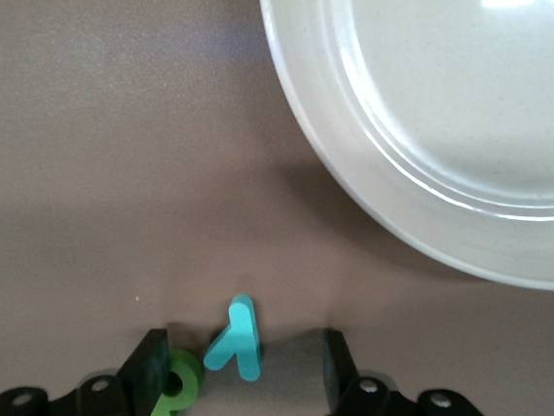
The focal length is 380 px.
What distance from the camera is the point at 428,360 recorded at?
15.6 cm

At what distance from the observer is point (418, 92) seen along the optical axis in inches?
5.05

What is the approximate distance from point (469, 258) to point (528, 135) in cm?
5.0

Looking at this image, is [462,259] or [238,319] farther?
[238,319]

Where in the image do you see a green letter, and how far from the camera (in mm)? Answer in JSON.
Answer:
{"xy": [179, 388], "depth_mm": 157}

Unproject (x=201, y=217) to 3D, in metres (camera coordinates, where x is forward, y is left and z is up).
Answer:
(0.145, 0.029, -0.004)

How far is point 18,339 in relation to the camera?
160 millimetres

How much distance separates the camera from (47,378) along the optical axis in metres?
0.164

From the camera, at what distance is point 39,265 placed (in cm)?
15.2

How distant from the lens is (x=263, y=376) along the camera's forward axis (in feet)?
0.527

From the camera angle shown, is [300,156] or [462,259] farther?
[300,156]

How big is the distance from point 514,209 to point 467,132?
1.29 inches

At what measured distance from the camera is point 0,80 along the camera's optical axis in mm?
136

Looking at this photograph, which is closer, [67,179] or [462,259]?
[462,259]

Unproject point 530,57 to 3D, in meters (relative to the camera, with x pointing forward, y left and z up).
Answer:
(0.125, -0.084, 0.050)

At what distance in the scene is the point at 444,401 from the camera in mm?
102

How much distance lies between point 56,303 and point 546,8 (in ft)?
0.690

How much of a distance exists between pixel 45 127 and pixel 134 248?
0.056 m
